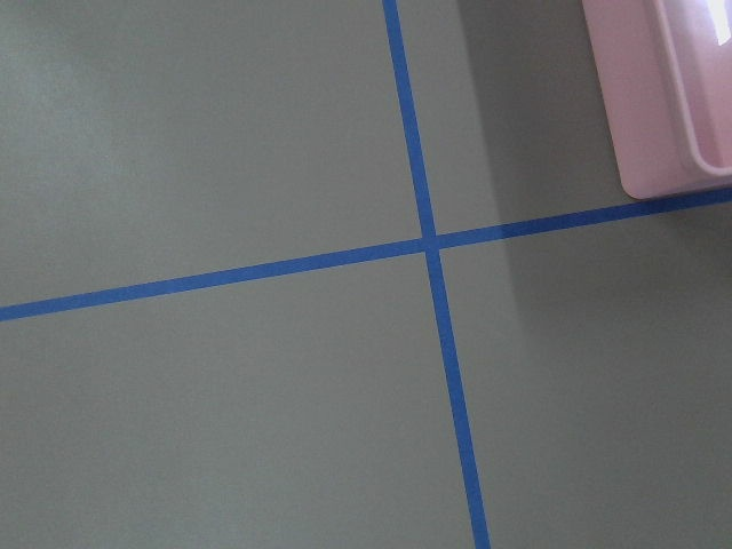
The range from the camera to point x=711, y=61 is 36.9 centimetres.
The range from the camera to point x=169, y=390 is 37.4 centimetres.
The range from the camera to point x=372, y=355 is 37.0 centimetres.
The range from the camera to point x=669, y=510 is 35.4 centimetres.
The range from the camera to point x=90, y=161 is 38.9 centimetres.
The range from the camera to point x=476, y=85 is 38.0 centimetres.
